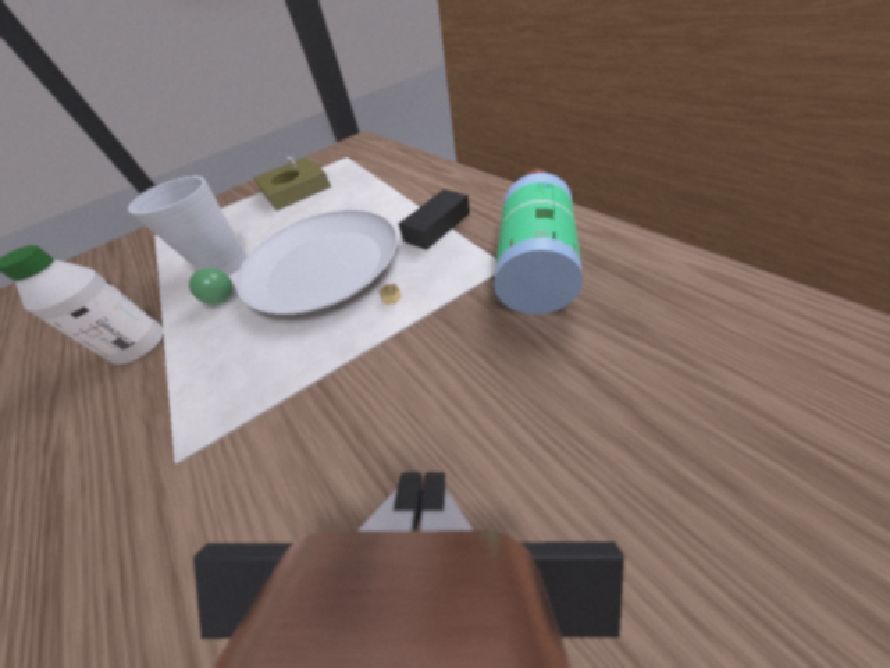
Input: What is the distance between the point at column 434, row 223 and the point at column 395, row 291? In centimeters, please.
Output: 9.8 centimetres
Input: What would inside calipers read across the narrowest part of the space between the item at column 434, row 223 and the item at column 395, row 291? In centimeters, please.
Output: 6.7 centimetres
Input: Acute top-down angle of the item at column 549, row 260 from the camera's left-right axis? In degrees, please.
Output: 80°
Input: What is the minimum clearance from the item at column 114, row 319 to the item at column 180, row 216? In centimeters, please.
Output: 6.5 centimetres
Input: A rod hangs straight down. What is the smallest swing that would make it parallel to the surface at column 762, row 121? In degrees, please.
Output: 0°
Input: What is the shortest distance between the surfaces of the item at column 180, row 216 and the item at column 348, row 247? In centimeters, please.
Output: 2.2 centimetres
